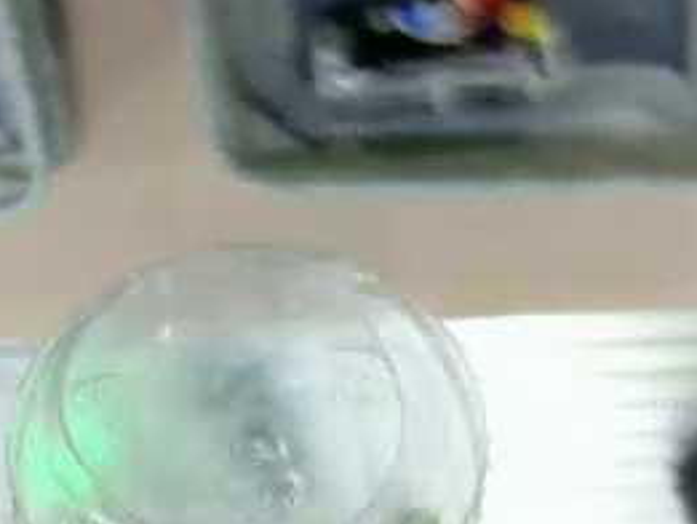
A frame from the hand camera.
| the point at (300, 340) distance from viewpoint | 11.4cm |
| lens-to-point at (156, 201) distance | 54.4cm |
| the cup at (255, 485) camera range | 10.3cm |
| depth reading for the point at (367, 252) | 55.8cm |
| front-most of the point at (503, 426), the point at (255, 509) | The point at (255, 509) |
| viewer distance to the point at (540, 461) | 81.3cm |
| measured depth of the point at (228, 38) | 46.6cm |
